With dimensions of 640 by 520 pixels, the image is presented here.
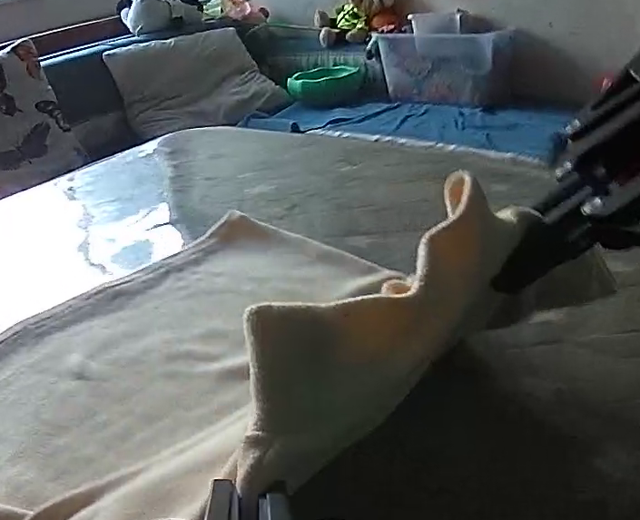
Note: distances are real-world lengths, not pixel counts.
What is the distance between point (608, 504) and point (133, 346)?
10.18 inches

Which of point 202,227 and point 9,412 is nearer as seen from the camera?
point 9,412

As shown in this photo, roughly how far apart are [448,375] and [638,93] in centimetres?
15.8

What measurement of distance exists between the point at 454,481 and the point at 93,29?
9.189ft

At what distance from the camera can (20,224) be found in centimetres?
59.8

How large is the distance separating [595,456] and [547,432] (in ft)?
0.082

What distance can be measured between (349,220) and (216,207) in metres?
0.127

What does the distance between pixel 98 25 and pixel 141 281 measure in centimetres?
257.2

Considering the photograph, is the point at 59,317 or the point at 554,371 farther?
the point at 59,317

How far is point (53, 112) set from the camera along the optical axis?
199.1cm

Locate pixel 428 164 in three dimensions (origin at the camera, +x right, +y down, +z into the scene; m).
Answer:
(0.103, -0.091, 0.635)

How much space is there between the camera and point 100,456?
0.281m

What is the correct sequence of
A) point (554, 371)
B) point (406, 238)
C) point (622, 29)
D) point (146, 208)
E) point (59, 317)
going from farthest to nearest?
point (622, 29)
point (146, 208)
point (406, 238)
point (59, 317)
point (554, 371)

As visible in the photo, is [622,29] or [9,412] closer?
[9,412]

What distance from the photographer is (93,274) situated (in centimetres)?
46.8

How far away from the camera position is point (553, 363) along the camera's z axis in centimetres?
32.0

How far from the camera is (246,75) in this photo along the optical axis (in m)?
2.485

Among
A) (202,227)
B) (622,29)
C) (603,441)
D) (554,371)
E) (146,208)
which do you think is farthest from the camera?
(622,29)

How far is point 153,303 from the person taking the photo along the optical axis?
409mm

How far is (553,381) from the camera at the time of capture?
30.6 cm

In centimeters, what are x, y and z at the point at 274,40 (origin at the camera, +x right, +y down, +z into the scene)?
(-17.2, -91.1, 268.7)

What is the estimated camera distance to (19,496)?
0.253m

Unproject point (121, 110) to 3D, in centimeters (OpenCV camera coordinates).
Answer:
(-68.7, -53.9, 226.8)
